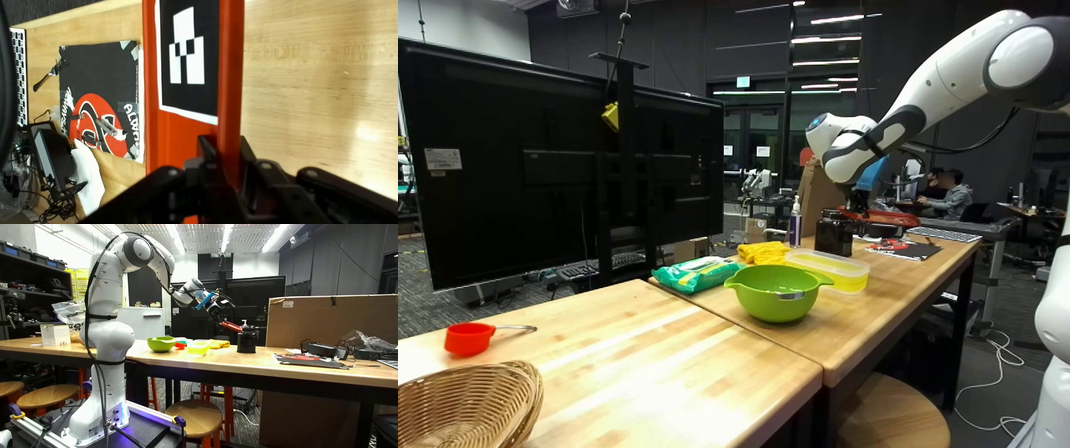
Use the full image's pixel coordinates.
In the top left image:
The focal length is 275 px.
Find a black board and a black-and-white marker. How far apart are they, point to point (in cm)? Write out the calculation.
Black board: pixel (99, 66), depth ≈ 54.8 cm
Black-and-white marker: pixel (189, 54), depth ≈ 18.4 cm
Gap across the image ≈ 17.6 cm
Depth gap = 54.8 - 18.4 = 36.4 cm
Straight-line distance = √(gap across the image² + depth gap²) = √(17.6² + 36.4²) = 40.4 cm
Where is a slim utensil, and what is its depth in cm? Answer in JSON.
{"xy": [44, 78], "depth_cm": 73.0}
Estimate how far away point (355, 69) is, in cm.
27.3
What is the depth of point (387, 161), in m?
0.27
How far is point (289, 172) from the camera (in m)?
0.33
